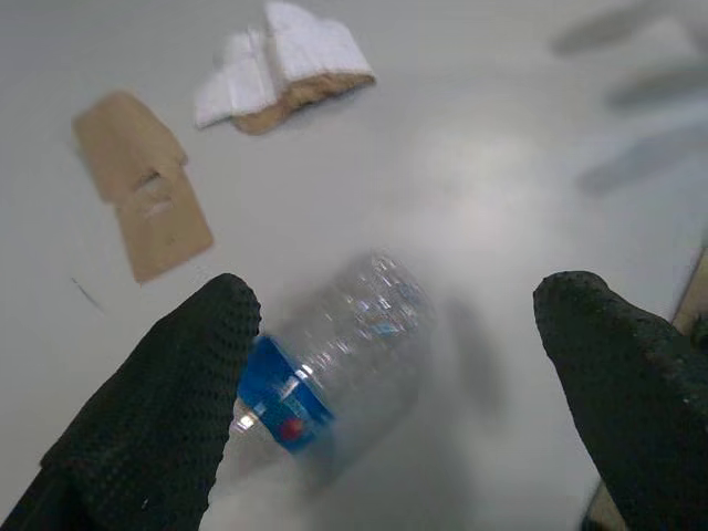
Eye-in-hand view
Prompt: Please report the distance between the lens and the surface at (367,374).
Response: about 223 mm

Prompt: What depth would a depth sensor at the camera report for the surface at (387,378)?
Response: about 221 mm

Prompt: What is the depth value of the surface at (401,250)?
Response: about 252 mm

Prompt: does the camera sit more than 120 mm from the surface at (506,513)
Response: yes

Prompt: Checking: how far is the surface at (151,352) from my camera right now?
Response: about 72 mm

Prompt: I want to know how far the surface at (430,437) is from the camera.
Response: about 207 mm

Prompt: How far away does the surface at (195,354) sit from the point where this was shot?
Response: about 70 mm

